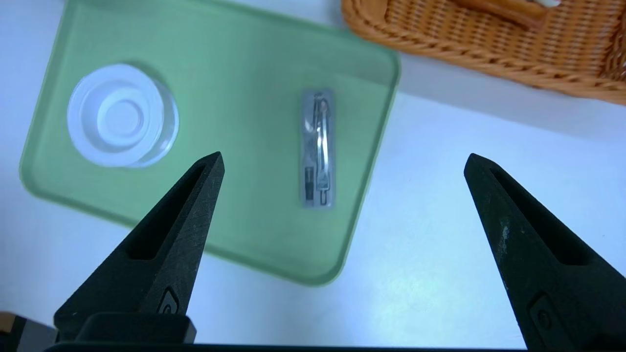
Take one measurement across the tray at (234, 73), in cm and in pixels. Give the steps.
Physical size ≈ 39.1 cm
Edge pixels: (44, 74), (371, 172)
Apparent size = √((371 − 44)² + (172 − 74)²) = 341 px
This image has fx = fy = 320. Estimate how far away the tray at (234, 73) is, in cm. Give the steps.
Distance from the camera = focal length × physical size / apparent size = 320 × 39.1 / 341 = 36.7 cm
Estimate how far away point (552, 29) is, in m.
0.320
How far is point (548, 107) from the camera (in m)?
0.329
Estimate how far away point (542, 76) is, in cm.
25.1
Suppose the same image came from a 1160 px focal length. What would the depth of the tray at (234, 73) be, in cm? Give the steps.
Distance from the camera = focal length × physical size / apparent size = 1160 × 39.1 / 341 = 133.0 cm
